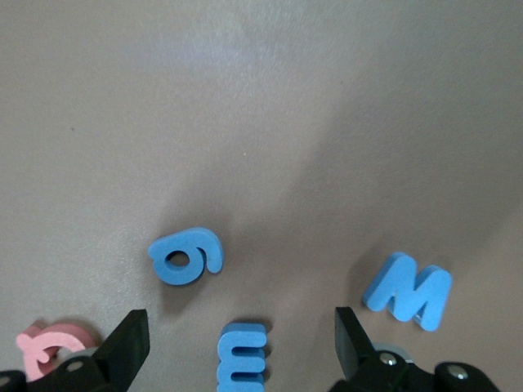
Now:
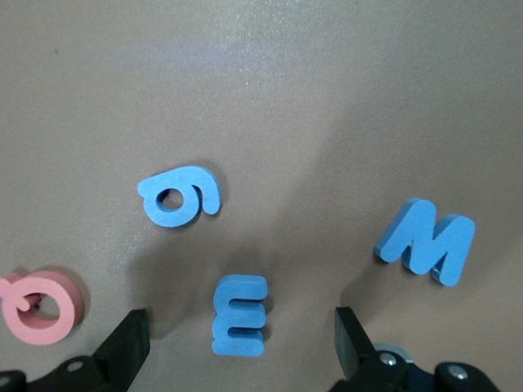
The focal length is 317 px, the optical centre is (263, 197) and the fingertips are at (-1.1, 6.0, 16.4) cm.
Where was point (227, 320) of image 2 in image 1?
[230, 366]
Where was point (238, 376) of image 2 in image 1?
out of view
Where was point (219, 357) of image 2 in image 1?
out of view
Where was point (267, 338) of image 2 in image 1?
[267, 379]
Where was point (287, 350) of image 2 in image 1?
[284, 389]
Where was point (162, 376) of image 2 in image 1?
out of view
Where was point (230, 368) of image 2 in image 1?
out of view
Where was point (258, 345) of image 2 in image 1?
[259, 388]
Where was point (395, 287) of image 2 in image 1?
[382, 331]
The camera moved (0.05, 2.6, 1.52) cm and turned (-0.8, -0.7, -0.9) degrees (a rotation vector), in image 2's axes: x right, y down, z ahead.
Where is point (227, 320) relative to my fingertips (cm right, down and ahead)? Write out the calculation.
Match in image 1: (230, 366)
Lens distortion: small
Without the rotation = (230, 366) rotated by (0.8, 0.7, 0.9) degrees = (232, 360)
Shift in y = 360 - 320 = 40 px
Pixels from centre = 360 - 197 = 163 px
Depth = (focal length * move down - pixels from centre * move ahead) / shift = (317 * 2.6 - 163 * 1.52) / 40 = (824.2 - 247.76) / 40 = 576.44 / 40 = 14.4 cm
Right of the camera = (x - centre x) * depth / focal length = (227 - 263) * 14.4 / 317 = -1.6 cm
Down from the camera = (y - centre y) * depth / focal length = (320 - 197) * 14.4 / 317 = 5.6 cm
From the fingertips = (right, down, depth) - fingertips = (-1.6, 5.6, 14.4) - (-1.1, 6.0, 16.4) = (-0.5, -0.4, -2.0) cm
Between the fingers? yes
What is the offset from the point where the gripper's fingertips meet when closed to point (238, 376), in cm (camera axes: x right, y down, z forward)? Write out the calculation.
Match in image 1: out of view, so can't triangulate
Depth ~ 15.4 cm
Right of the camera = (x - centre x) * depth / focal length = (238 - 263) * 15.4 / 317 = -1.2 cm
Down from the camera = (y - centre y) * depth / focal length = (376 - 197) * 15.4 / 317 = 8.7 cm
From the fingertips = (right, down, depth) - fingertips = (-1.2, 8.7, 15.4) - (-1.1, 6.0, 16.4) = (-0.1, 2.7, -1.0) cm
Between the fingers? no
